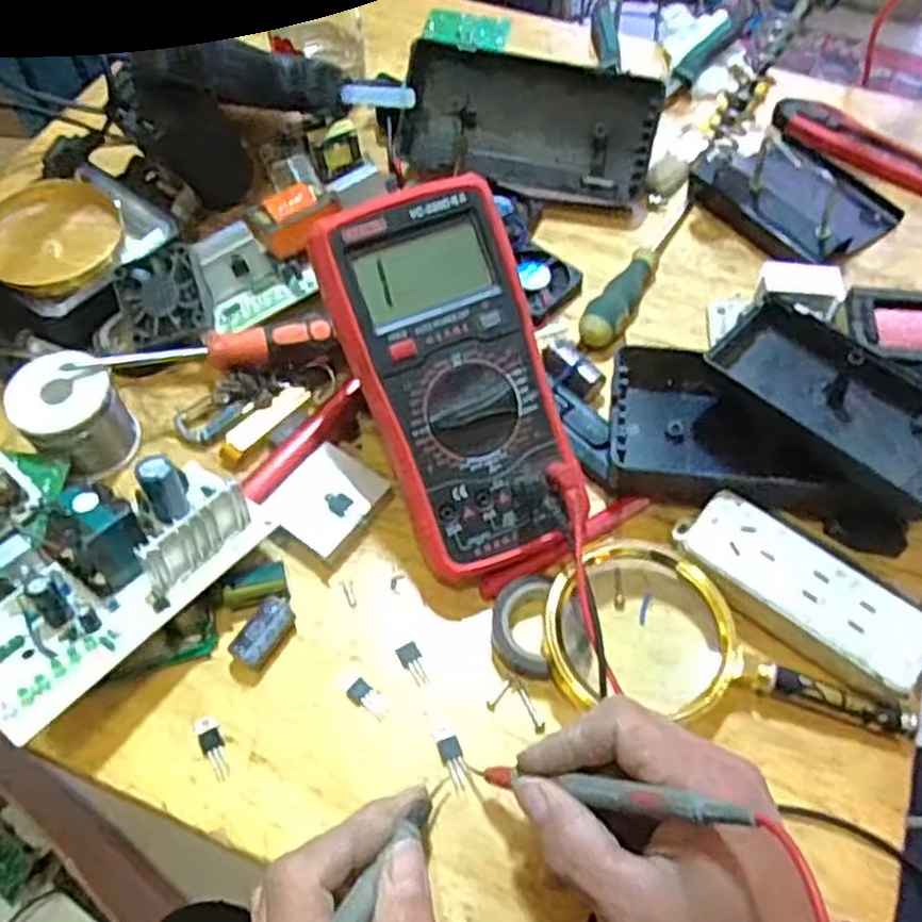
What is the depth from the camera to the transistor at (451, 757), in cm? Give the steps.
Edge pixels: (442, 729), (463, 791)
Real size parallel to the image plane ≈ 3.0 cm
Size in the image = √((463 - 442)² + (791 - 729)²) = 65 px
Focal length ≈ 820 px
Distance = focal length × real size / size in the image = 820 × 3.0 / 65 = 37.8 cm
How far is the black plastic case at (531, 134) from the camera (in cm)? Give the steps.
Edge pixels: (402, 113), (651, 154)
Real size parallel to the image plane ≈ 17.4 cm
Size in the image = √((651 - 402)² + (154 - 113)²) = 252 px
Distance = focal length × real size / size in the image = 820 × 17.4 / 252 = 56.6 cm
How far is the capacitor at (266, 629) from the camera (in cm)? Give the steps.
Edge pixels: (289, 599), (239, 664)
Real size parallel to the image plane ≈ 4.0 cm
Size in the image = √((289 - 239)² + (664 - 599)²) = 82 px
Distance = focal length × real size / size in the image = 820 × 4.0 / 82 = 40.0 cm
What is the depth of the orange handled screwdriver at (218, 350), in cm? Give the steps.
Edge pixels: (62, 369), (333, 327)
Real size parallel to the image plane ≈ 15.3 cm
Size in the image = √((333 - 62)² + (369 - 327)²) = 274 px
Distance = focal length × real size / size in the image = 820 × 15.3 / 274 = 45.8 cm
